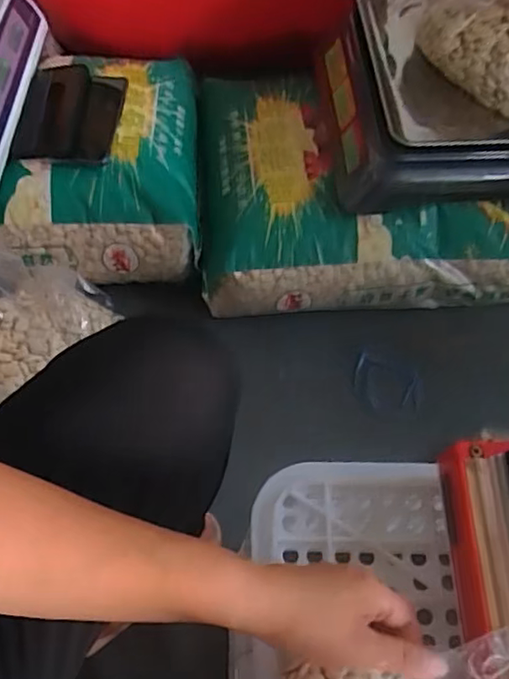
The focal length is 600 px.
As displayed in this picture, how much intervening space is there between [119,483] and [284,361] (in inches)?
19.77

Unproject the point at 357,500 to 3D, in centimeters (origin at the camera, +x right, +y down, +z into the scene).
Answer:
(8.0, 12.9, 46.4)

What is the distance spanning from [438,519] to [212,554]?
212 millimetres

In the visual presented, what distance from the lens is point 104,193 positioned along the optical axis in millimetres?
813

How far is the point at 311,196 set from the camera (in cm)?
85.4

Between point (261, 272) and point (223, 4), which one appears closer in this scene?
point (261, 272)

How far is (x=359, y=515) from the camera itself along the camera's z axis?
45.8 centimetres

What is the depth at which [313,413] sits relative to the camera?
832 mm

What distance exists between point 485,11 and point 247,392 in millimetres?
501

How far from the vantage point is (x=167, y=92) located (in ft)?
3.007

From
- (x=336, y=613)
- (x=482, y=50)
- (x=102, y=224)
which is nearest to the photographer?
(x=336, y=613)

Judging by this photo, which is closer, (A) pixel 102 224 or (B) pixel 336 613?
(B) pixel 336 613

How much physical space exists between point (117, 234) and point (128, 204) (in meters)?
0.041

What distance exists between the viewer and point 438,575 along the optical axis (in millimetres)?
441

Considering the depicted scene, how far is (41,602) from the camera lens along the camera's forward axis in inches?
12.31

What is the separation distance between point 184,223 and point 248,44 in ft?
1.280

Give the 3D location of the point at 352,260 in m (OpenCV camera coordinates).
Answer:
(0.127, -0.096, 0.843)

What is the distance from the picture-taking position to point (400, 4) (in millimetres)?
898

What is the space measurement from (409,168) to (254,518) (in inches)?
19.80

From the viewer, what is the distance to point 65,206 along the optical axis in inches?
31.49

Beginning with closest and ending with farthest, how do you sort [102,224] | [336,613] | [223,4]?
1. [336,613]
2. [102,224]
3. [223,4]

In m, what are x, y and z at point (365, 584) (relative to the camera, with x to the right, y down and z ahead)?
(0.066, 0.148, 0.347)

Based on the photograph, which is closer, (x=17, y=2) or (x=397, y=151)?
(x=397, y=151)
